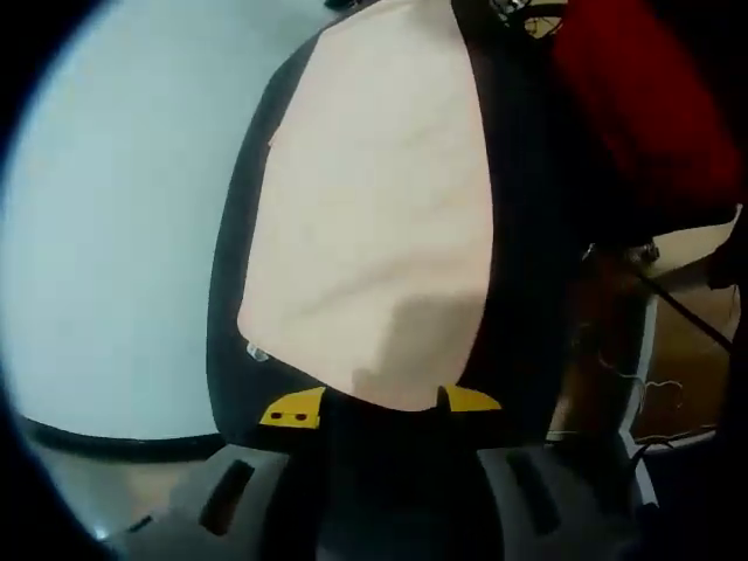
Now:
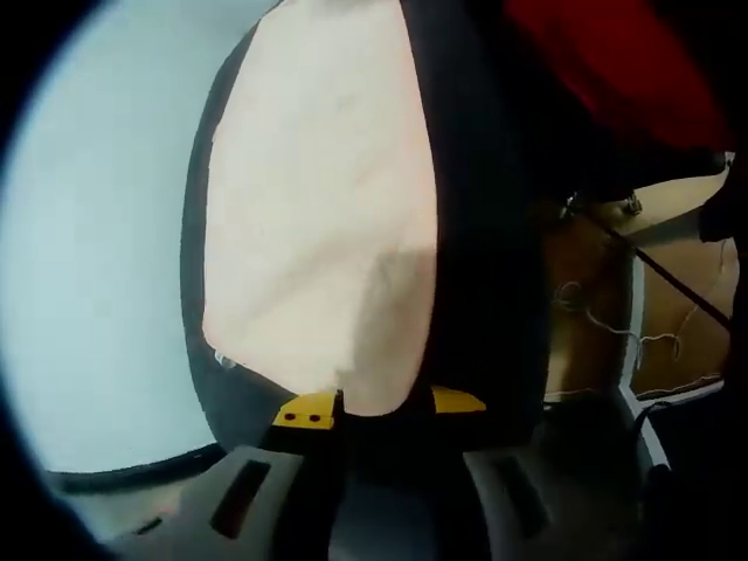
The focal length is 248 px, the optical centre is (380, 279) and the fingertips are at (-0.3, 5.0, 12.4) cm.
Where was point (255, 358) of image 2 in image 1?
[290, 352]
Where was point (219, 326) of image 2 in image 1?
[259, 322]
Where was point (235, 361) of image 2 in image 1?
[269, 354]
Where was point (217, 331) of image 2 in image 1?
[256, 326]
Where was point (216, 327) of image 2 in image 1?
[255, 323]
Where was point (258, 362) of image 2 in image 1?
[293, 357]
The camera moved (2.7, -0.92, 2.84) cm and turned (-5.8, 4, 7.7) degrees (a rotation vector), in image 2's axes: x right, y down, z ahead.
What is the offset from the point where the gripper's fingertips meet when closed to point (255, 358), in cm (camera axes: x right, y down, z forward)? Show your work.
Same point in image 1: (290, 352)
Lens distortion: too large to triangulate
Depth by eye: about 20.2 cm
Right of the camera: about -11.7 cm
Down from the camera: about 7.3 cm
From the fingertips = (right, down, depth) - fingertips = (-11.7, 7.3, 20.2) - (-0.3, 5.0, 12.4) = (-11.4, 2.3, 7.8) cm
Would the fingertips close on that exact spot? no
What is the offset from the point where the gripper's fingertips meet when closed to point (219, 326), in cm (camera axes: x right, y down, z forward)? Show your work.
Same point in image 1: (259, 322)
Lens distortion: too large to triangulate
Depth by eye: about 25.3 cm
Right of the camera: about -19.8 cm
Down from the camera: about 5.8 cm
From the fingertips = (right, down, depth) - fingertips = (-19.8, 5.8, 25.3) - (-0.3, 5.0, 12.4) = (-19.5, 0.8, 12.9) cm
Would the fingertips close on that exact spot? no
